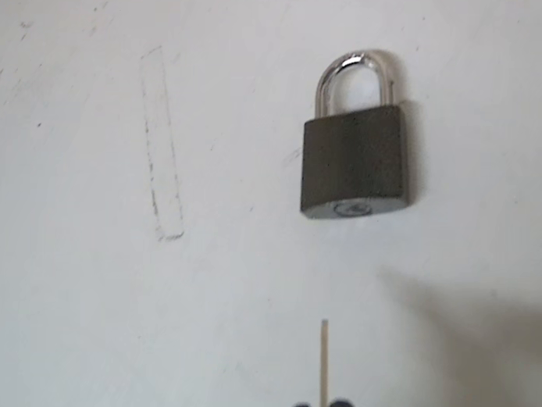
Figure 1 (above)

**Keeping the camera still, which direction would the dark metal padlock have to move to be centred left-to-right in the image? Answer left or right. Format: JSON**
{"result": "left"}

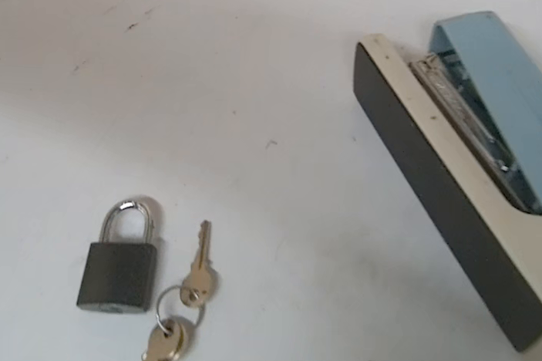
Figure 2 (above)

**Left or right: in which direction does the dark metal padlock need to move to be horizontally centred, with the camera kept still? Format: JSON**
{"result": "right"}

